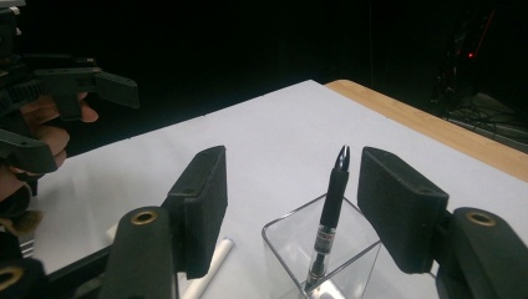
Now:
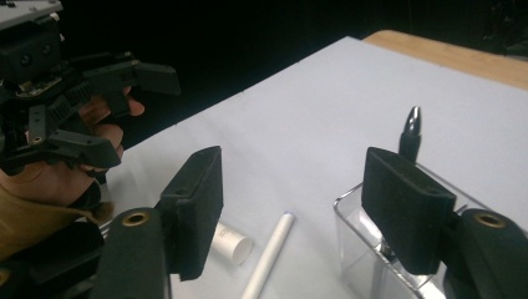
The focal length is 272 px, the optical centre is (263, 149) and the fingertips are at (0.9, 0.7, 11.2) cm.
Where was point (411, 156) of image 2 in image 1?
[339, 189]
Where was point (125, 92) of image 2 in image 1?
[79, 97]
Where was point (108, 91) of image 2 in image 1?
[61, 93]
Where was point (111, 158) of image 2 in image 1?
[47, 164]
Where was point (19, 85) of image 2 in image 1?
out of view
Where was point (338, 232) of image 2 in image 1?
[267, 263]
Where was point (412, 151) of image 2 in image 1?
[340, 185]
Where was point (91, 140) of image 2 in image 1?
[26, 141]
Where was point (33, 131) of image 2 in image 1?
out of view
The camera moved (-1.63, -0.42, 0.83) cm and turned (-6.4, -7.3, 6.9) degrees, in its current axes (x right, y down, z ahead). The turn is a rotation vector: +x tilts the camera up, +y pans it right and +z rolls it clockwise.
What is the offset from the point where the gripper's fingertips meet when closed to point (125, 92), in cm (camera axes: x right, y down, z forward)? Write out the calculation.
Match in image 1: (79, 97)
Lens distortion: small
Corrected for the turn = (79, 97) rotated by (6.4, 7.3, -6.9) degrees = (116, 89)
Shift in x = 116 − 125 = -9 px, too small to triangulate
Depth by eye ≈ 26.4 cm
Right of the camera ≈ -13.6 cm
Down from the camera ≈ -5.5 cm
From the fingertips = (right, down, depth) − fingertips = (-13.6, -5.5, 26.4) − (0.9, 0.7, 11.2) = (-14.5, -6.2, 15.2) cm
Is that point where the fingertips would close? no
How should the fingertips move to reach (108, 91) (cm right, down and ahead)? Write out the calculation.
Match in image 1: (61, 93)
Lens distortion: small, but the point shifts too little to triangulate reliably
Depth by eye ≈ 25.1 cm
Right of the camera ≈ -14.5 cm
Down from the camera ≈ -5.4 cm
From the fingertips = (right, down, depth) − fingertips = (-14.5, -5.4, 25.1) − (0.9, 0.7, 11.2) = (-15.4, -6.1, 13.9) cm
Is that point where the fingertips would close? no
